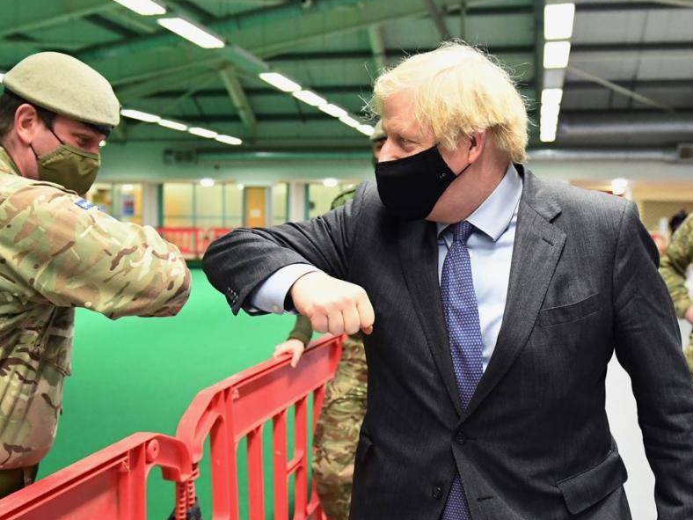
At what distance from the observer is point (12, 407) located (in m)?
1.70

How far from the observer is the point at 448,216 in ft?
4.83

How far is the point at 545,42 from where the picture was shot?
10349mm

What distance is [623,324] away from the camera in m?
1.44

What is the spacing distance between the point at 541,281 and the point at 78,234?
36.9 inches

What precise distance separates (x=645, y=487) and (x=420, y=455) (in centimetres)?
360

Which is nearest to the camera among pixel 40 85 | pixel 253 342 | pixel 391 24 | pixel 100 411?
pixel 40 85

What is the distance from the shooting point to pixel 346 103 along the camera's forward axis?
891 inches

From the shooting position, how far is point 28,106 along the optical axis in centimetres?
181

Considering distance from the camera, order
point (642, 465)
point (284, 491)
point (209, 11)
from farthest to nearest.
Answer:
point (209, 11) → point (642, 465) → point (284, 491)

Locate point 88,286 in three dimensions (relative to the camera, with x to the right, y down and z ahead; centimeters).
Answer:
(-55, 6, 156)

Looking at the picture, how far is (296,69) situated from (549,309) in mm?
21134

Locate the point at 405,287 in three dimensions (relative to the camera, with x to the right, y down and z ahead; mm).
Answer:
(115, 53, 1468)

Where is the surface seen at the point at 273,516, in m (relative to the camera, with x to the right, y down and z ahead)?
(-0.39, 1.35, 3.91)

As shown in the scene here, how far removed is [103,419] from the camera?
573cm

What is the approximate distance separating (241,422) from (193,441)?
596 mm

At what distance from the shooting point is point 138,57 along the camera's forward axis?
1711 cm

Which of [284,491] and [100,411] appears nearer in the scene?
[284,491]

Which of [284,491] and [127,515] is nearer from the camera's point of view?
[127,515]

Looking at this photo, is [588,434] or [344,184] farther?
[344,184]

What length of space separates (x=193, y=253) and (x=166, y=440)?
22.0m

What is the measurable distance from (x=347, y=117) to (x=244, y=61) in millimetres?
5685

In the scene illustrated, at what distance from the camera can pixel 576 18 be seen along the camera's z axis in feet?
56.4
